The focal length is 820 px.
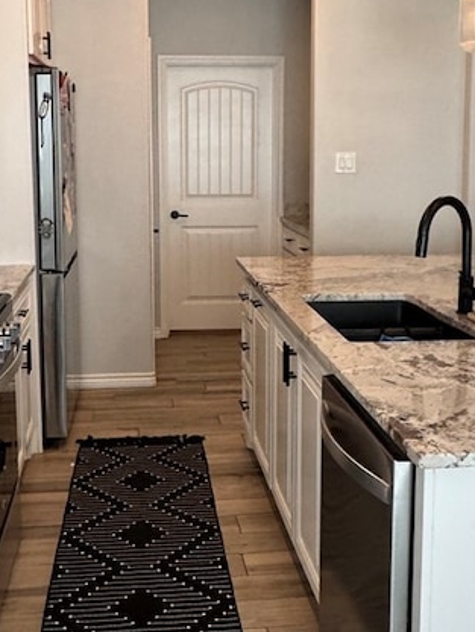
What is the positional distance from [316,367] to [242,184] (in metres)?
4.02

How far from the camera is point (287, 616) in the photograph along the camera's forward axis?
8.48 feet

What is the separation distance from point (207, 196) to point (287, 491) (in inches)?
144

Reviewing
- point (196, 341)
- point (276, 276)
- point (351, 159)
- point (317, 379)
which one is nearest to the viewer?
point (317, 379)

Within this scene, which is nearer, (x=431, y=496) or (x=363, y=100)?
(x=431, y=496)

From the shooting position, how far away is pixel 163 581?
9.06 feet

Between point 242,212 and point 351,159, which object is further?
point 242,212

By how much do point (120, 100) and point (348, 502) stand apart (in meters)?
3.19

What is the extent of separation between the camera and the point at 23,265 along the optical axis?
358 cm

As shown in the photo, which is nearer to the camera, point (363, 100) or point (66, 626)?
point (66, 626)

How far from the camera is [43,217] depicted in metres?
3.62

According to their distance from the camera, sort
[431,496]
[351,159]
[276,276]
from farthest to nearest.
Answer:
[351,159] > [276,276] > [431,496]

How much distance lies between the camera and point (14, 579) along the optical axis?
2762 mm

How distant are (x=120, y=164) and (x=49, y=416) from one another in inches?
59.3

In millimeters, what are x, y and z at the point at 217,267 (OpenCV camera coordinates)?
(-154, -379, 6262)

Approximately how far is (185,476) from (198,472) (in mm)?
71

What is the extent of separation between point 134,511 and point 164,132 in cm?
347

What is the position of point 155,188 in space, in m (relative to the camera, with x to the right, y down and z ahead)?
(-0.61, -0.95, 6.02)

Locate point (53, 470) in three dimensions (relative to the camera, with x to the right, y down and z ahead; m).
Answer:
(-0.80, 0.67, 3.62)

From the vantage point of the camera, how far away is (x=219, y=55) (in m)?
5.84

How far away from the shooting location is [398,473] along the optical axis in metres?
1.57

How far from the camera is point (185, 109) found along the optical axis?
19.6ft

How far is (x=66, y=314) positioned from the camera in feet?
12.9
